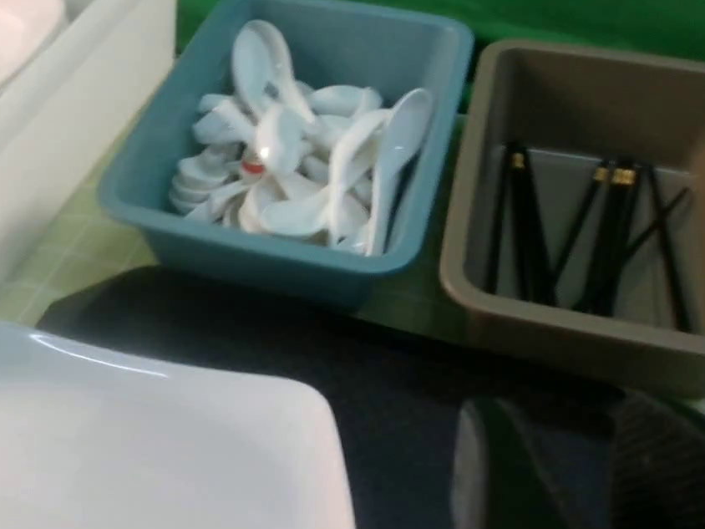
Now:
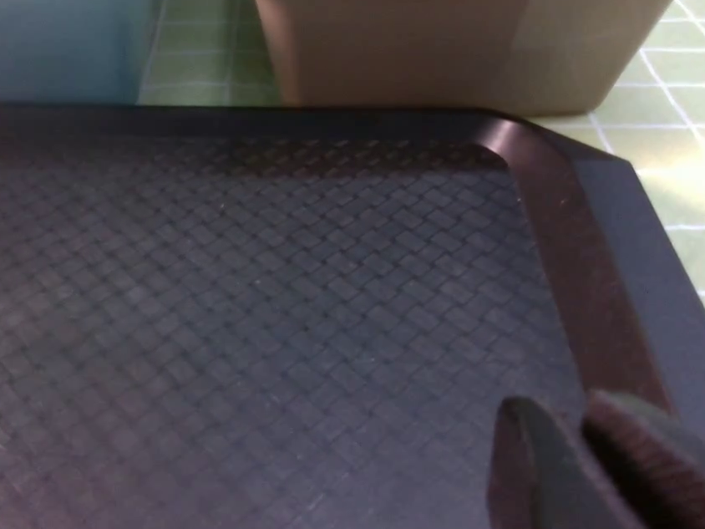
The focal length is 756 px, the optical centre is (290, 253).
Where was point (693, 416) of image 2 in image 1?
out of view
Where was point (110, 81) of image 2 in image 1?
[347, 300]
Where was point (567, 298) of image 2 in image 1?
out of view
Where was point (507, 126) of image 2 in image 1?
hidden
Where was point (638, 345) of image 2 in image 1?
out of view
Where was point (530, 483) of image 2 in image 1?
on the gripper
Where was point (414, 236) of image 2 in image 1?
hidden
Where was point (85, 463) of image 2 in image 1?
out of view
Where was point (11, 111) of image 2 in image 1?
[278, 305]
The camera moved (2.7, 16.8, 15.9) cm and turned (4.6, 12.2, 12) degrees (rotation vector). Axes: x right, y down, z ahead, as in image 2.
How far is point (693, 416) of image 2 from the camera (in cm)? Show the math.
Match in image 1: out of view, so can't triangulate
Depth by eye ≈ 22.4 cm
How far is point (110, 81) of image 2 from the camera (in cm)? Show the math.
Match in image 1: (347, 300)
Lens distortion: small
Without the rotation = (347, 300) rotated by (-4.6, -12.2, -12) degrees = (201, 365)
Disparity in y = 365 - 81 = 284 px
Pixels from centre = 365 - 253 = 112 px
Depth = (focal length * move down - pixels from centre * move ahead) / disparity = (756 * 16.8 - 112 * 15.9) / 284 = (12700.8 - 1780.8) / 284 = 10920 / 284 = 38.5 cm
